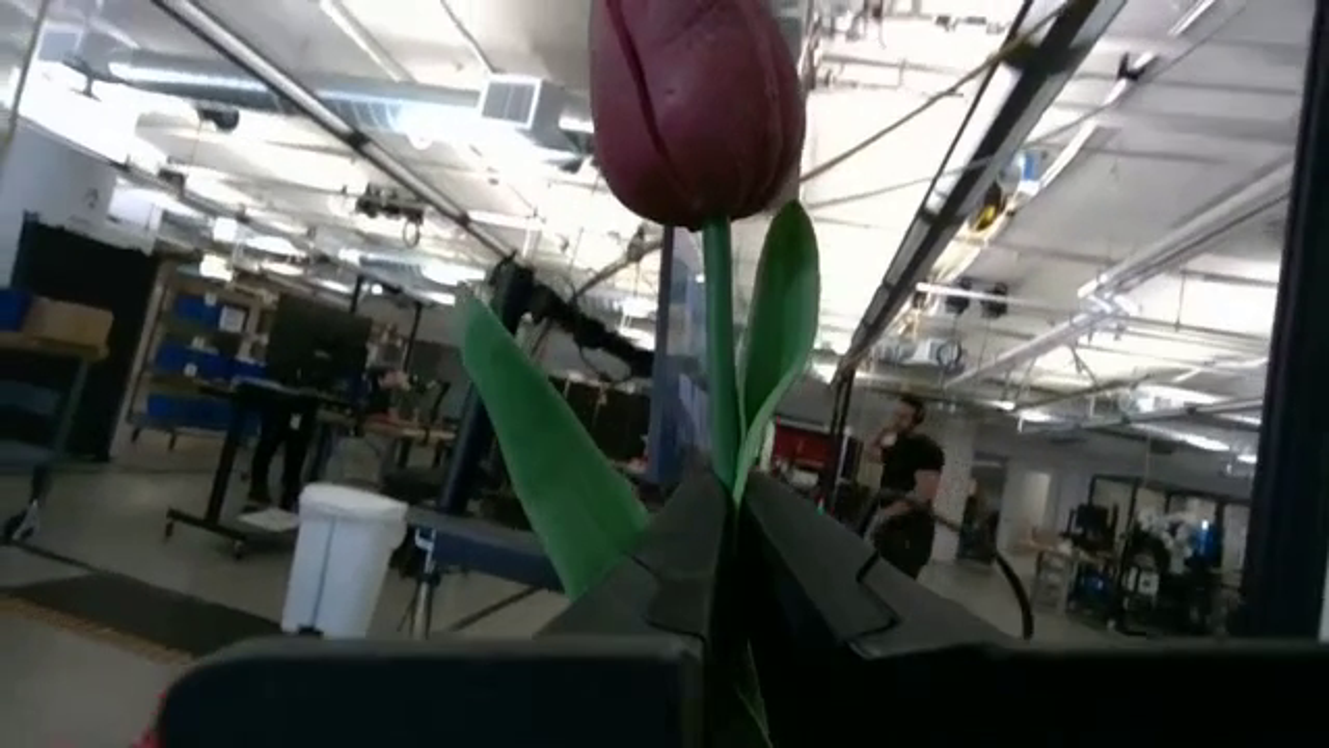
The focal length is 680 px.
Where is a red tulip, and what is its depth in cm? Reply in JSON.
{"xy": [698, 115], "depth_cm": 9.3}
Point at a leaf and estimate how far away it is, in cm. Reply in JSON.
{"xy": [584, 508], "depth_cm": 10.0}
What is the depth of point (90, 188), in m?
5.039
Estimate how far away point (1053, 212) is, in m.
3.812
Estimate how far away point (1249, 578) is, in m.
0.475
